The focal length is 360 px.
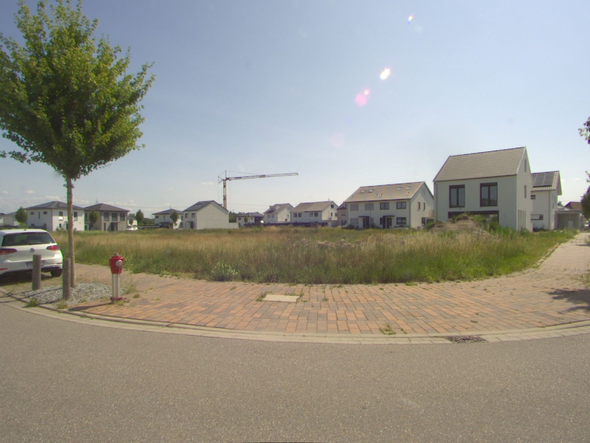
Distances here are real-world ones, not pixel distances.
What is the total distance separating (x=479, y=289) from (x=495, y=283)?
102 cm

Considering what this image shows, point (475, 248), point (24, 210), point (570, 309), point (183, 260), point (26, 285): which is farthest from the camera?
point (24, 210)

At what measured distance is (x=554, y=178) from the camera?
58.3 metres

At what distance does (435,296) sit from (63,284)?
925 centimetres

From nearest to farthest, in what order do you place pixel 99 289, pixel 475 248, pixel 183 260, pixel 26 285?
pixel 99 289 < pixel 26 285 < pixel 183 260 < pixel 475 248

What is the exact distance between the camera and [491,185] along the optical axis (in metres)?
38.6

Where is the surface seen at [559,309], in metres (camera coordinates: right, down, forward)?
(4.81, 1.55, 6.78)

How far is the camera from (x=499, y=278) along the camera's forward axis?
9.85 meters

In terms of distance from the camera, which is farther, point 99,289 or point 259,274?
point 259,274

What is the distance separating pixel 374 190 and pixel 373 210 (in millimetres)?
6297

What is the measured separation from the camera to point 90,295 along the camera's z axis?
25.5ft

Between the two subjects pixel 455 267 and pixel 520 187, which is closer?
pixel 455 267

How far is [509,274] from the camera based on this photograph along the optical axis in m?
10.6

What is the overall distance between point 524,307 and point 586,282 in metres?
3.94

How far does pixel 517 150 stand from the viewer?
1648 inches

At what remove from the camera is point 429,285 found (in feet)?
29.3

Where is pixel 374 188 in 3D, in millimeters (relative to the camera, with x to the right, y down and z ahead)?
(17017, -6693, 79140)

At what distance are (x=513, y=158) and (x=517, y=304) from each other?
3930cm

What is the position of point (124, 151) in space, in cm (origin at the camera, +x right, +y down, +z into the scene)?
(-448, -175, 933)

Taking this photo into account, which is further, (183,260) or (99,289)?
(183,260)

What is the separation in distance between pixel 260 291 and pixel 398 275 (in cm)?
355

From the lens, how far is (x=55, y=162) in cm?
791

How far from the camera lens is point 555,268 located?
39.4 feet
